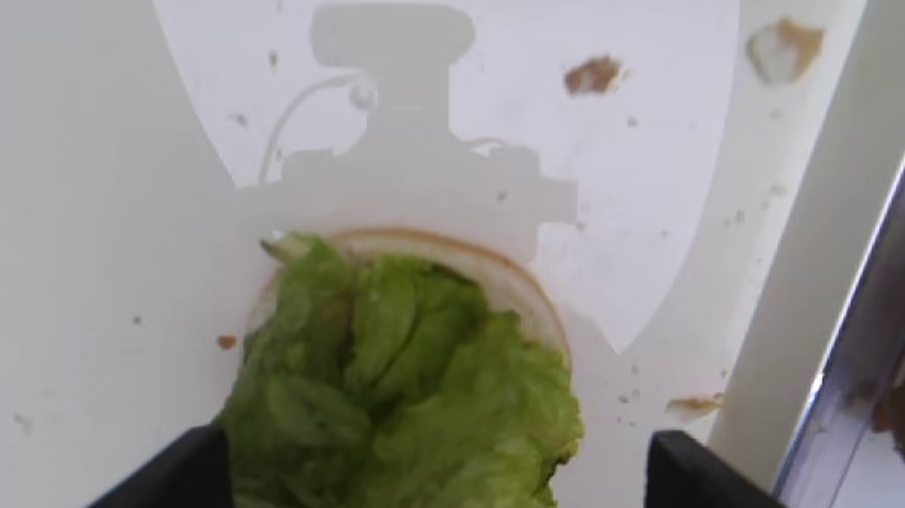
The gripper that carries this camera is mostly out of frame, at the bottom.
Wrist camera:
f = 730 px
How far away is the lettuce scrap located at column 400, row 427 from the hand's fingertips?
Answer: Estimated at 4.3 centimetres.
